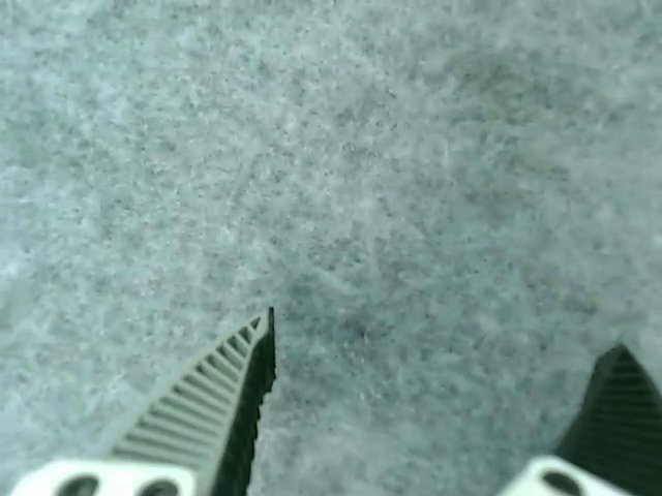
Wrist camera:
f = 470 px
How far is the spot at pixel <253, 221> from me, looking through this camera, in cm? 13.3 cm.
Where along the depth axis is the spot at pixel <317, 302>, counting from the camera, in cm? 13.4 cm.
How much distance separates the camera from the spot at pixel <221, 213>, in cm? 13.3 cm.
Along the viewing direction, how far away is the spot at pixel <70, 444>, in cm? 13.0 cm.
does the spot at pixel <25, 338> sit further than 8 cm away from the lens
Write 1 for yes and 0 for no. 1
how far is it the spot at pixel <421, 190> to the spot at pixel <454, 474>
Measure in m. 0.082 m.
